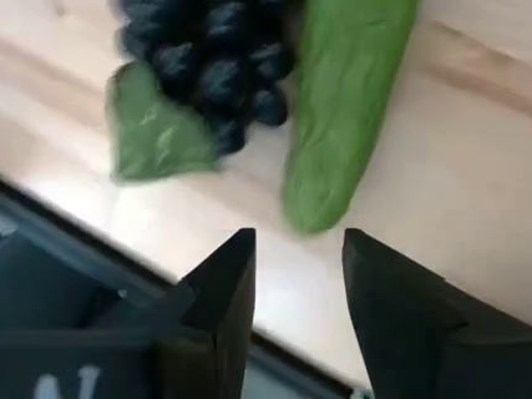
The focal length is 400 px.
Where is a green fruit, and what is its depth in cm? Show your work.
Pixel: (162, 144)
Endpoints: (110, 124), (198, 116)
Span in the image = √((198 − 110)² + (124 − 116)²) = 88 px
Real span ≈ 3.4 cm
Distance = focal length × real span ÷ span in the image = 400 × 3.4 ÷ 88 = 15.5 cm
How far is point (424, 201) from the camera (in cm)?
17.5
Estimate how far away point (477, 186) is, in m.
0.166
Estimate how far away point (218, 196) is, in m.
0.209
